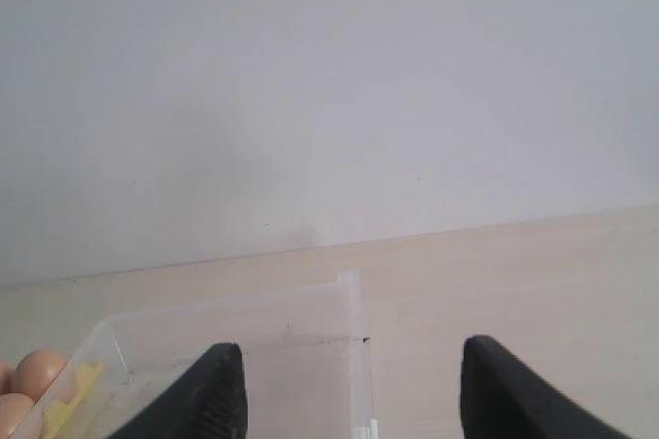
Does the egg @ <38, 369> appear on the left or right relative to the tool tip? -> Left
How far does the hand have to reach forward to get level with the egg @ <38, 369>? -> 25.3 centimeters
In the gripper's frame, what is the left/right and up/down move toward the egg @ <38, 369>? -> Left 23.2 centimeters and down 17.2 centimeters
